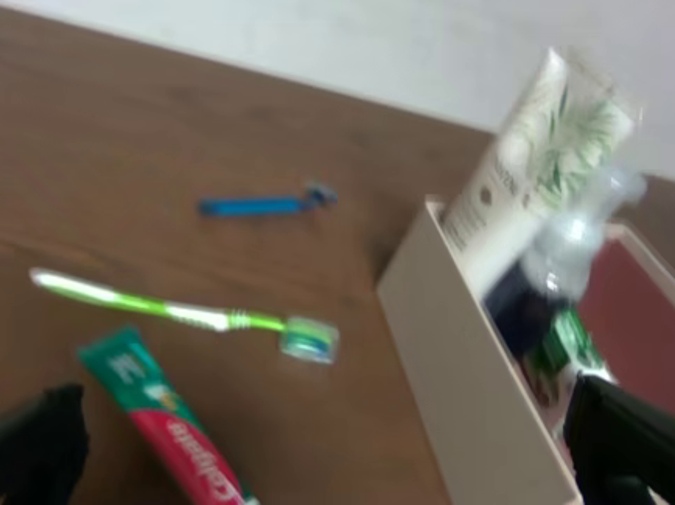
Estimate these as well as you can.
the teal toothpaste tube at [117, 358] range from camera:
28.1 centimeters
the teal toothpaste tube at [117, 358] sideways correction:
Left by 11.1 centimeters
